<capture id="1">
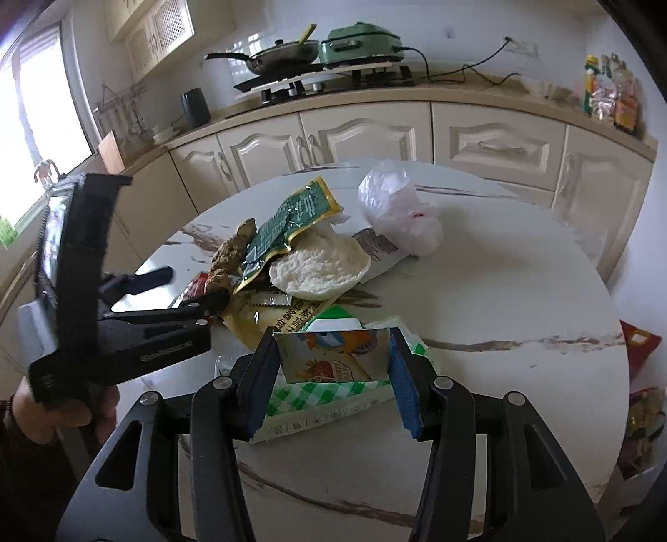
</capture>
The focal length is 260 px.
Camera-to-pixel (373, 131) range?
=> 0.666 metres.
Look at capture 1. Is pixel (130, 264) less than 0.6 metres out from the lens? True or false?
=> False.
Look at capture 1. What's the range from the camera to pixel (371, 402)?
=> 0.128 metres.
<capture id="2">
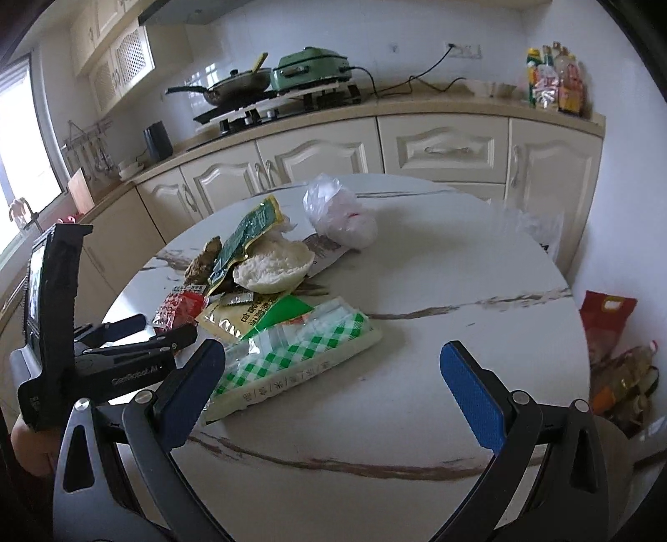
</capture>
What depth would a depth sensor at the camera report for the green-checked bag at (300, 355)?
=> 0.160 metres.
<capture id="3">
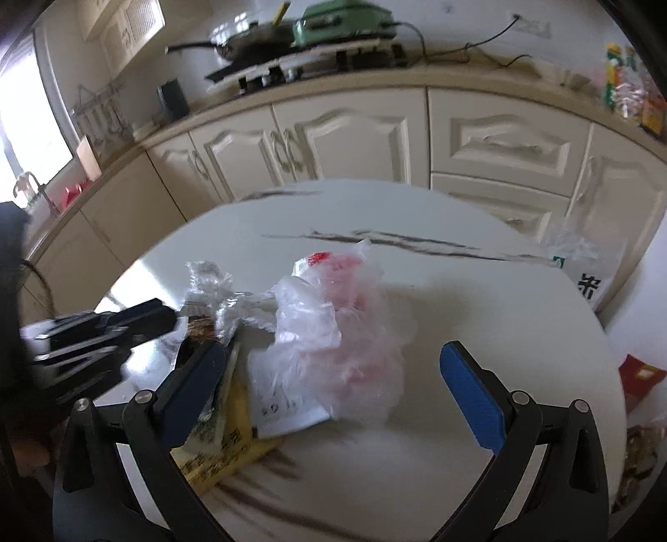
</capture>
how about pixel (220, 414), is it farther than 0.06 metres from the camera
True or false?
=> True.
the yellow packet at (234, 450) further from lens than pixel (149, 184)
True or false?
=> False.
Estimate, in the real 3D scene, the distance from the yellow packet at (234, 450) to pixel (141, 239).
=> 1.266 metres.
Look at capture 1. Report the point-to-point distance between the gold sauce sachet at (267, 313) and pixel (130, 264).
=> 1.187 metres.
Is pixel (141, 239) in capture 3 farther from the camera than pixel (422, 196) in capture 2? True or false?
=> True.
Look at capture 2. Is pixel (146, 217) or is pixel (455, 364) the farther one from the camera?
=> Pixel (146, 217).
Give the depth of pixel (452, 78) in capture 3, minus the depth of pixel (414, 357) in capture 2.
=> 0.213 metres.
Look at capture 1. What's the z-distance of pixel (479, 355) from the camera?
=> 0.139 metres.
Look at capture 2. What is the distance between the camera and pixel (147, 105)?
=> 1.211 metres.
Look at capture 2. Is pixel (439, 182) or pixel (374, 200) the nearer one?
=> Pixel (374, 200).
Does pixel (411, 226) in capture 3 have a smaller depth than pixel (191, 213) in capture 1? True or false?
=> True.
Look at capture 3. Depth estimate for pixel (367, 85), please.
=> 0.458 metres.
